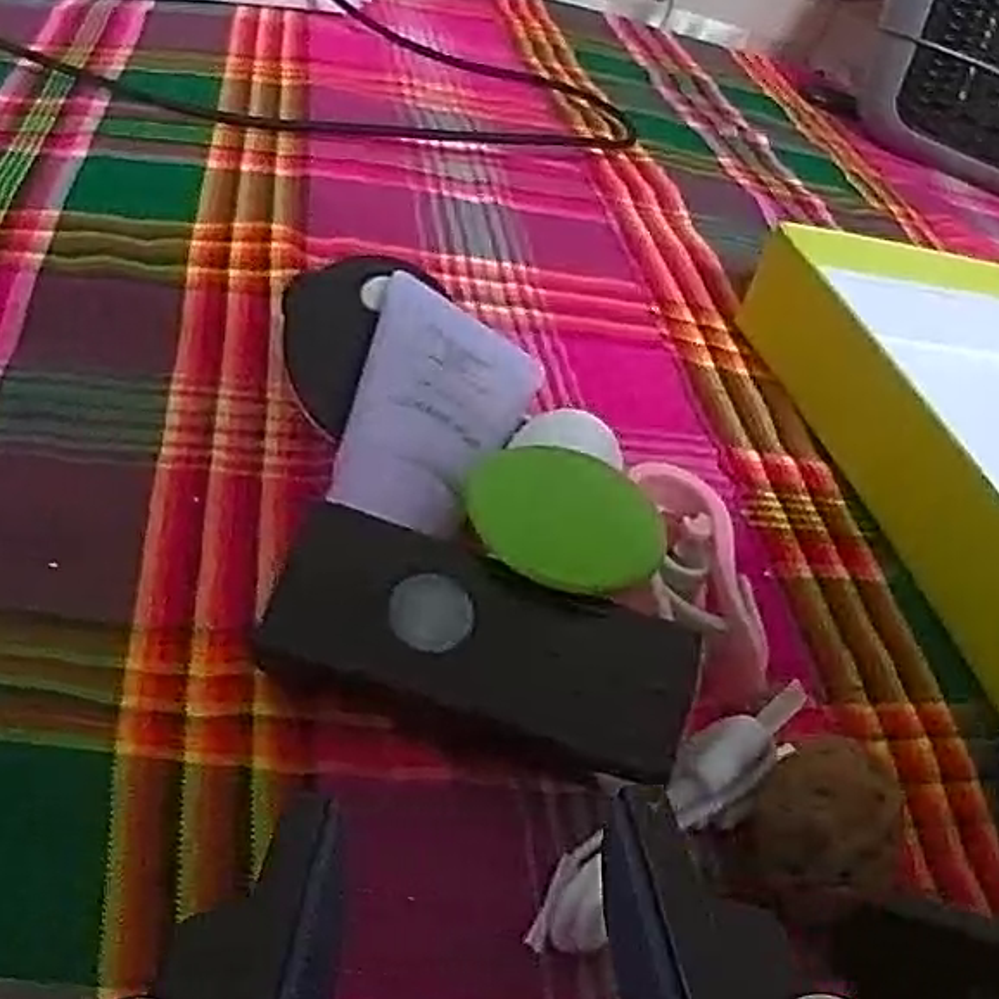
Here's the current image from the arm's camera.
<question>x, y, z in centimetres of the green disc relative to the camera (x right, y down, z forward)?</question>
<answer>(1.3, -0.5, 16.9)</answer>
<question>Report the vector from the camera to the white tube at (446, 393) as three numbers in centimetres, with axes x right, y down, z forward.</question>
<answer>(-0.4, -2.9, 19.5)</answer>
